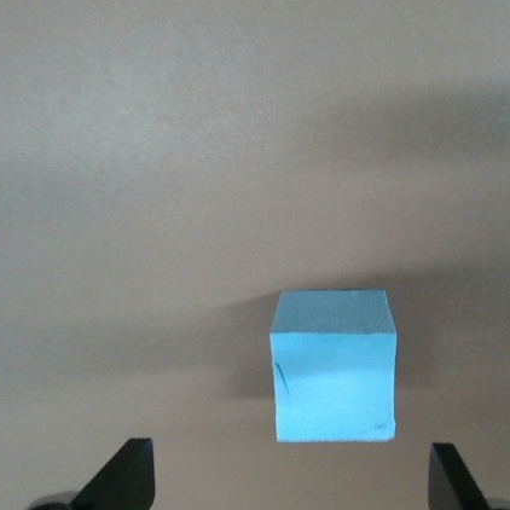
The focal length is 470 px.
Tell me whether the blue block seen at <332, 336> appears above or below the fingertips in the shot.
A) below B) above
B) above
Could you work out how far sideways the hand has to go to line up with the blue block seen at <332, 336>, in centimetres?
1.5 centimetres to the right.
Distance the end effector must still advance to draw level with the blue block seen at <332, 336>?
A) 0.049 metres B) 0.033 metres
A) 0.049 metres
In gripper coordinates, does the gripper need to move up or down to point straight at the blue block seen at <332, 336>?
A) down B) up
B) up
